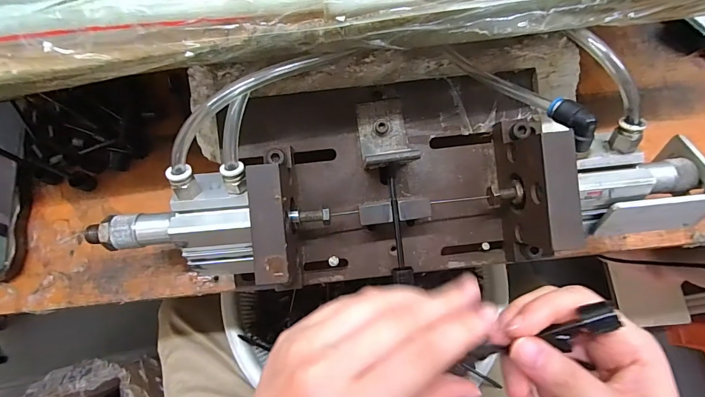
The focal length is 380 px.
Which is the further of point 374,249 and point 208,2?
point 374,249

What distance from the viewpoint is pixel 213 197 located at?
0.775ft

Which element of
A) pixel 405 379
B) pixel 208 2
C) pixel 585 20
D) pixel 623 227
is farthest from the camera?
pixel 623 227

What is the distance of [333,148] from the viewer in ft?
0.947

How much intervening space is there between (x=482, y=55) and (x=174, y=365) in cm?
48.3

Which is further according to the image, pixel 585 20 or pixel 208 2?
pixel 585 20

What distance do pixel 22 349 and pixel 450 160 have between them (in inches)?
47.75

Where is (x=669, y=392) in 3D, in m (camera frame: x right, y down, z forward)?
(0.156, 0.096, 0.185)

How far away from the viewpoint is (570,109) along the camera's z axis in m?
0.225

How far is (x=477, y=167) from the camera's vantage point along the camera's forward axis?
28.9 cm

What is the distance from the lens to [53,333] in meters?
0.978

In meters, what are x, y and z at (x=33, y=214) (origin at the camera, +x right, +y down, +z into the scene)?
(-0.276, 0.014, 0.326)

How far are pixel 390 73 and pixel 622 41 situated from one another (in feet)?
0.809

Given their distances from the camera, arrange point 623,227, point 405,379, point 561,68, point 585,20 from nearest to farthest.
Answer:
point 405,379 < point 585,20 < point 623,227 < point 561,68

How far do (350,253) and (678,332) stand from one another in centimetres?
108.3

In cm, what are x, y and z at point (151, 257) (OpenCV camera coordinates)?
(-16.9, 5.0, 31.6)

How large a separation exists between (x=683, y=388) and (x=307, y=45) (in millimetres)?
1260

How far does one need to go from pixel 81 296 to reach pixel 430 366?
0.296 meters

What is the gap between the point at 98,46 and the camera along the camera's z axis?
20.2 centimetres

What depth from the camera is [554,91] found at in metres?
0.312

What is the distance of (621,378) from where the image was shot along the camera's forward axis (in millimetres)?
191

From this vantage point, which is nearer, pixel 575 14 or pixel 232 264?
pixel 575 14

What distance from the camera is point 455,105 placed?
0.946 feet
